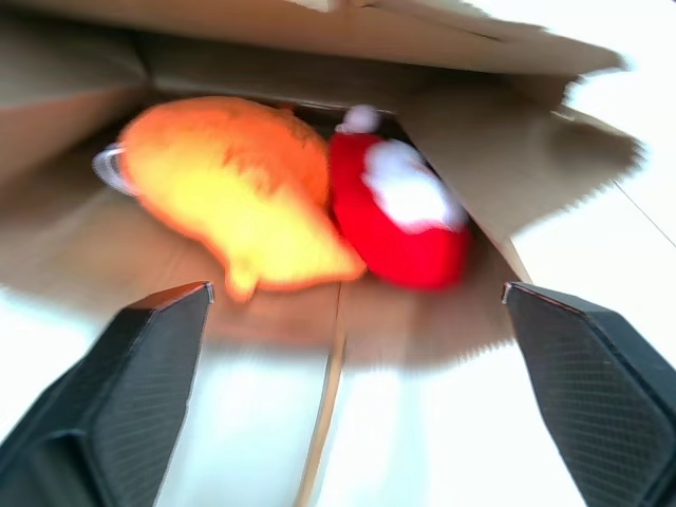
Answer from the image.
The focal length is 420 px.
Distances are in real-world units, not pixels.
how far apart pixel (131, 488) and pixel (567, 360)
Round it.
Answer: I'd say 8cm.
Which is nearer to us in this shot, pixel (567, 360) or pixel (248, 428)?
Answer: Pixel (567, 360).
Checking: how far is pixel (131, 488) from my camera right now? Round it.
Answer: It's roughly 6cm from the lens.
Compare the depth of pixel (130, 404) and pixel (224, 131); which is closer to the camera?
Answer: pixel (130, 404)
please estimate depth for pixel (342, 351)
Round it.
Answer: Its depth is about 17cm.
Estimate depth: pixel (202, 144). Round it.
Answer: It's roughly 16cm from the lens.
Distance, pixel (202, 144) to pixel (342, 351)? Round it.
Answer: Somewhere around 10cm.
